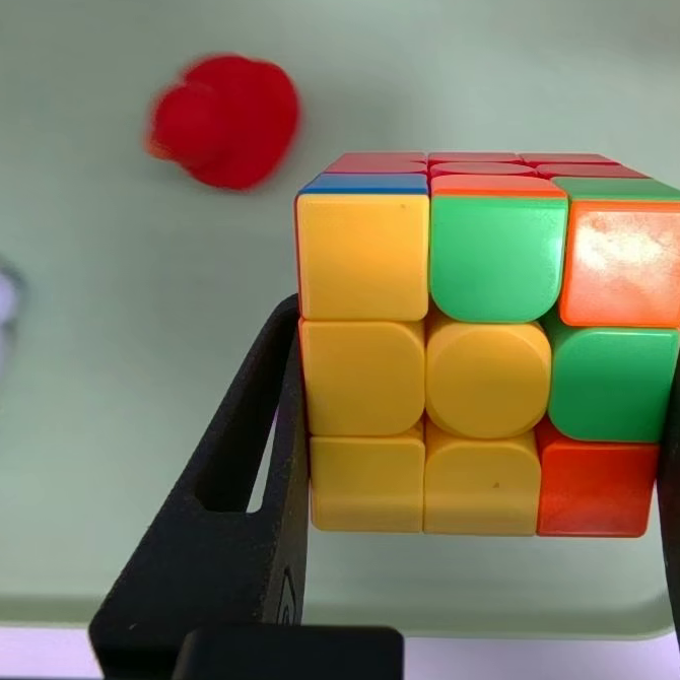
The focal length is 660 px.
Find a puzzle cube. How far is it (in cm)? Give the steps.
Location: (487, 349)
Endpoints: (426, 379), (549, 382)
Span in the image = sqrt((549 - 426)**2 + (382 - 379)**2) = 123 px
Actual span ~ 2.0 cm
Depth = focal length * actual span / span in the image = 660 * 2.0 / 123 = 10.7 cm
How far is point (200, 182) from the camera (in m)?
0.25
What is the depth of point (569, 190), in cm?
10.1
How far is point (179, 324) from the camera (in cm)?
25.7
